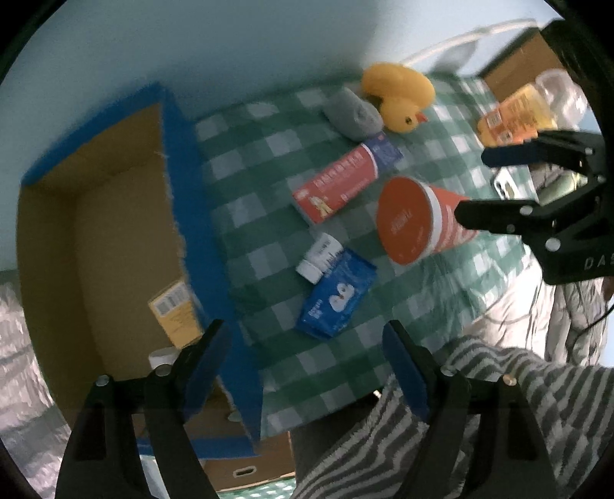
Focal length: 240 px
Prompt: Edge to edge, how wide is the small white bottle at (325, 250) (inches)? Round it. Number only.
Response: 1

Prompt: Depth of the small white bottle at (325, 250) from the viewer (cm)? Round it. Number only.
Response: 22

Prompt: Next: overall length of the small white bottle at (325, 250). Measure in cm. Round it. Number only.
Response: 5

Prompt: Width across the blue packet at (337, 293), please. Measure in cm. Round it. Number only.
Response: 5

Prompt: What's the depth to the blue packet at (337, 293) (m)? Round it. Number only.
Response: 0.22

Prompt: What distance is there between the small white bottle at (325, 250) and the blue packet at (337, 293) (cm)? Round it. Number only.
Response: 4

